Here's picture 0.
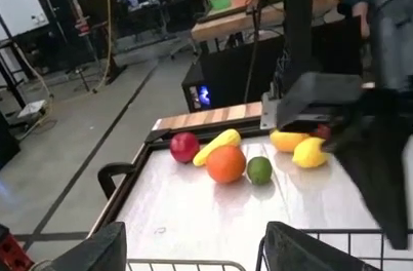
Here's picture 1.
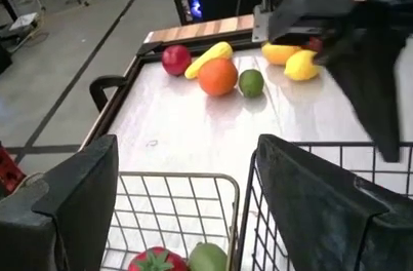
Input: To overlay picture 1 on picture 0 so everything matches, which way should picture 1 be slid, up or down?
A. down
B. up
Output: A. down
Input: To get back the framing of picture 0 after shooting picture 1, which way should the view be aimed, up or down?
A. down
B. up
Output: B. up
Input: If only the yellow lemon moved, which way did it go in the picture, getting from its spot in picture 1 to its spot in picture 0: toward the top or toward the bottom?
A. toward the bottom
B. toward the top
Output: A. toward the bottom
